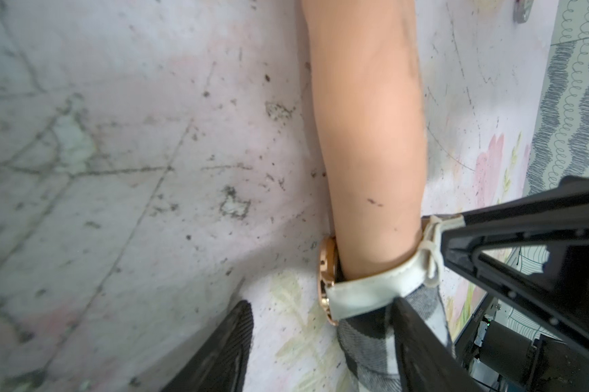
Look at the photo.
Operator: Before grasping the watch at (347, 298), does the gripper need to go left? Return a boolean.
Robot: False
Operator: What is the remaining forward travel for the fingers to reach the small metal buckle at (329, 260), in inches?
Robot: 0.7 in
